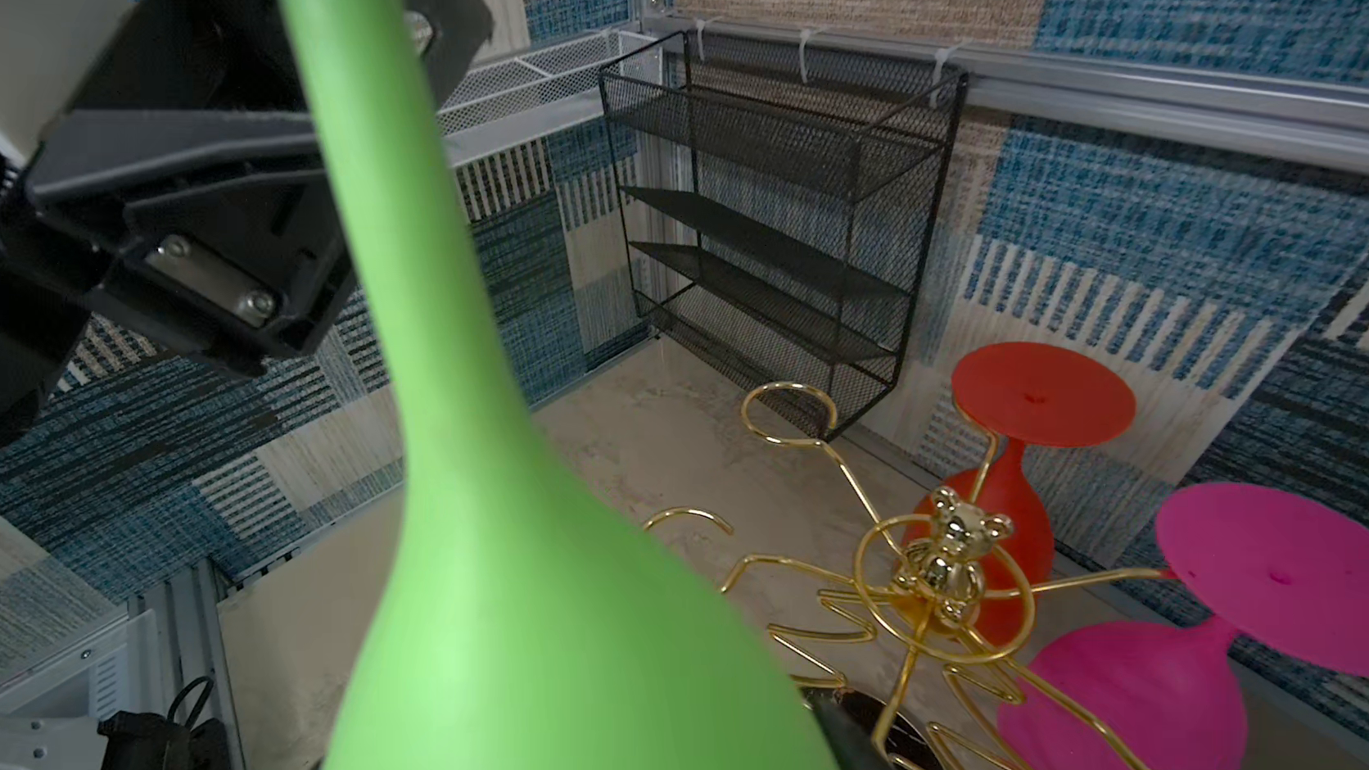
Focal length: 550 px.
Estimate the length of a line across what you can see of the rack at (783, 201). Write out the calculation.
Real size ≈ 33.6 cm
Edge pixels: (617, 189), (925, 260)
Size in pixels = √((925 - 617)² + (260 - 189)²) = 316 px
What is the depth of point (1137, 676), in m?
0.25
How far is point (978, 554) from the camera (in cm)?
20.8
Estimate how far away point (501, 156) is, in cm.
67.2
